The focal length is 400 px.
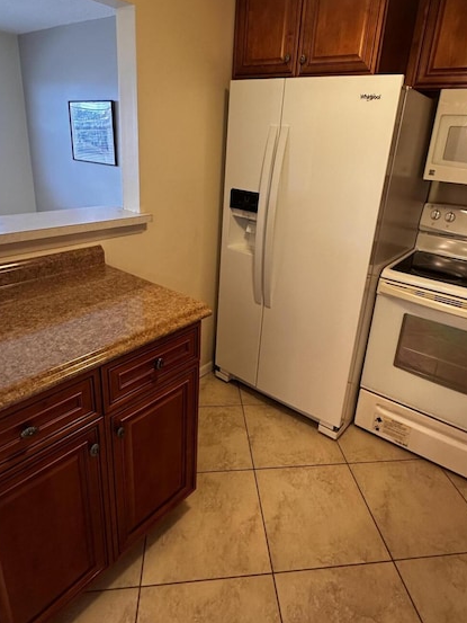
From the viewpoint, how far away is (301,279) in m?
1.97

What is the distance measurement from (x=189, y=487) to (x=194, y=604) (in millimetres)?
363

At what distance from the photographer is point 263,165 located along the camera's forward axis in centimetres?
188

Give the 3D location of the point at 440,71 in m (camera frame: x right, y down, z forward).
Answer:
(0.93, -1.08, 1.64)

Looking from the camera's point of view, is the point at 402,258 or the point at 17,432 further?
the point at 402,258

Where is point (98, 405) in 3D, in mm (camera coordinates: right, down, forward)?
(-375, 253, 1156)

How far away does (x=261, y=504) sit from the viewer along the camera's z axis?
1.81m

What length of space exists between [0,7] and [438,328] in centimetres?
396

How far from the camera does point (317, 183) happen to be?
176 centimetres

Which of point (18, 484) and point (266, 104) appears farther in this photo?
point (266, 104)

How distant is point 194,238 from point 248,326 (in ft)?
1.92

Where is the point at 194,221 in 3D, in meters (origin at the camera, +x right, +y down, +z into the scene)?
(-0.21, -0.51, 2.15)

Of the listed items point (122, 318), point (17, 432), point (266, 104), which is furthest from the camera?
point (266, 104)

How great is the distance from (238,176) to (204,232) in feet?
1.25

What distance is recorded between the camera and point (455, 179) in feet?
5.81

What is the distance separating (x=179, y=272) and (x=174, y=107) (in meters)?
0.83

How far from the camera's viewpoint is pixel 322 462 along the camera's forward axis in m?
2.04

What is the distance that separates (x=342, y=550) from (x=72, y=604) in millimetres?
983

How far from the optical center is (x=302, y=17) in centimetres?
166

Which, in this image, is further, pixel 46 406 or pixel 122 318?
pixel 122 318

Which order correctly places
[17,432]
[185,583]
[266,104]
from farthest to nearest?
[266,104], [185,583], [17,432]

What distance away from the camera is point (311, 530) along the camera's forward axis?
67.4 inches

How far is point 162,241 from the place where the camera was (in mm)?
2023
